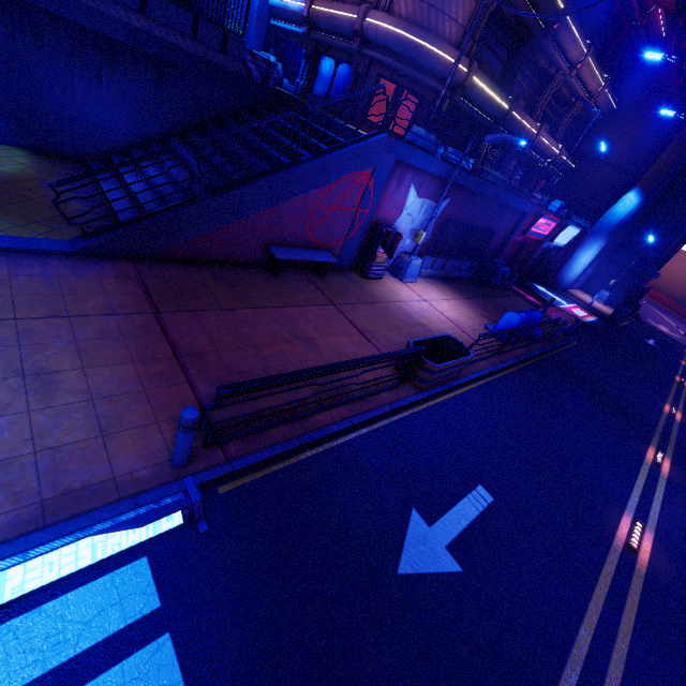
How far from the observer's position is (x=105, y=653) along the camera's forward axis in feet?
10.9

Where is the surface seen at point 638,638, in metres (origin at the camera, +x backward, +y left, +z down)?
(-5.66, -4.88, 4.88)

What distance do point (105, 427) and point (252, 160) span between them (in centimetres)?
910

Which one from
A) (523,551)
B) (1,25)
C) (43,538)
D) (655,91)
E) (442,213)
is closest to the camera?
(43,538)

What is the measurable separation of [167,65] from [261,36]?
618 inches

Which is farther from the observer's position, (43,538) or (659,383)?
(659,383)

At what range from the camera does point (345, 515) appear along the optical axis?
5.42 meters

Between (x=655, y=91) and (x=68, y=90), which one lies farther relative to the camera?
(x=655, y=91)

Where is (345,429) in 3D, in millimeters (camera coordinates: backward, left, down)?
(-6703, -52, 1686)

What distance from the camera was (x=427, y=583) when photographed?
5047mm

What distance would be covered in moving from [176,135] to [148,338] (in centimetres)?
1002

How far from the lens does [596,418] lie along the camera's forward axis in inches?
463

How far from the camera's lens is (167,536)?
4.28 meters

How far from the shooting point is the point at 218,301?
8.35m

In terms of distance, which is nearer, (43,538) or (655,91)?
(43,538)

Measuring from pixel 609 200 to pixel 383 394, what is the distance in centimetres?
3453

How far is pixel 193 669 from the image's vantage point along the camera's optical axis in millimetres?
3461

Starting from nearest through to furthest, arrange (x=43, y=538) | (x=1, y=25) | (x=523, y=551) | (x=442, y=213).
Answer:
(x=43, y=538), (x=523, y=551), (x=1, y=25), (x=442, y=213)

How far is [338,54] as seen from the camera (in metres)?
19.5

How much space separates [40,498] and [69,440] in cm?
81

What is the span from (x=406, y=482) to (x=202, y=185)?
1005 cm

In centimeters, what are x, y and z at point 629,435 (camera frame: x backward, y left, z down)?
(-1168, -976, 316)

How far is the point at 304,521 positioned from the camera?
509cm
